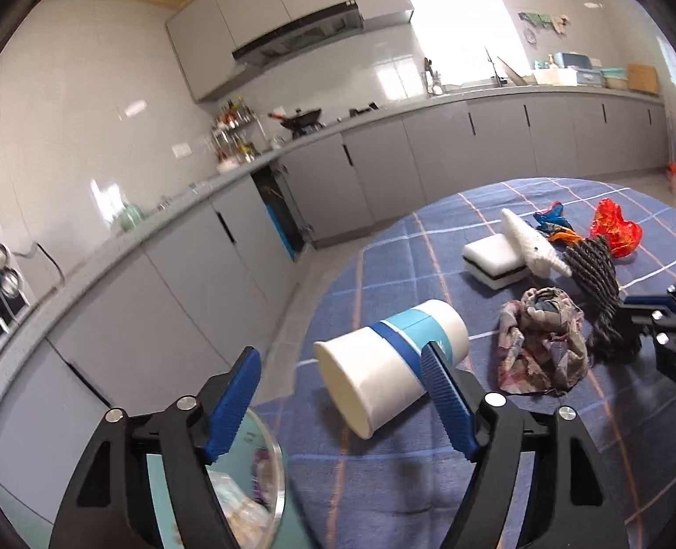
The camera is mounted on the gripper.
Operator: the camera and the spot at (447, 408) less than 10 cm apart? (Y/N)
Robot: Y.
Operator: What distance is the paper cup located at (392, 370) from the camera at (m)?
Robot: 0.132 m.
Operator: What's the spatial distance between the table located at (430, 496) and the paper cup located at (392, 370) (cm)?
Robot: 7.7 cm.
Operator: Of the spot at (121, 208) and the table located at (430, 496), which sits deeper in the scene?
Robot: The spot at (121, 208).
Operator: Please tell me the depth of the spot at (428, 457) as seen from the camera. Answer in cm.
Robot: 12.6 cm.
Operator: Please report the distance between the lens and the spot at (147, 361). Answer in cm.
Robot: 56.3 cm.
